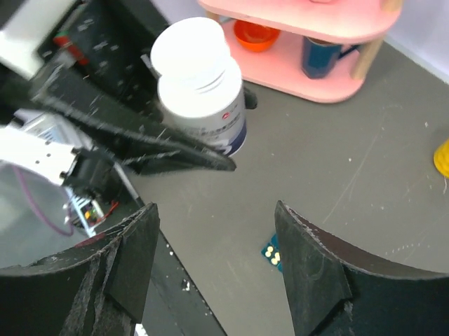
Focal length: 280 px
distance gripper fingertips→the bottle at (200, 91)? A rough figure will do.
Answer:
6 centimeters
